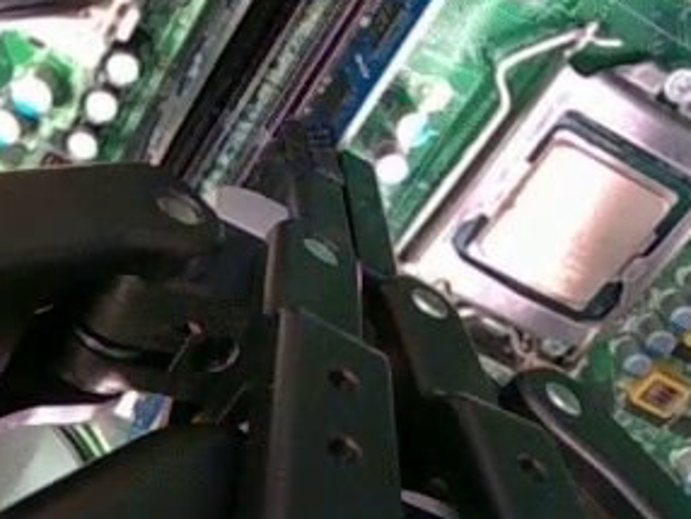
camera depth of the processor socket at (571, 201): 19.2 centimeters
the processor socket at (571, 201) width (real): 5.6 centimeters
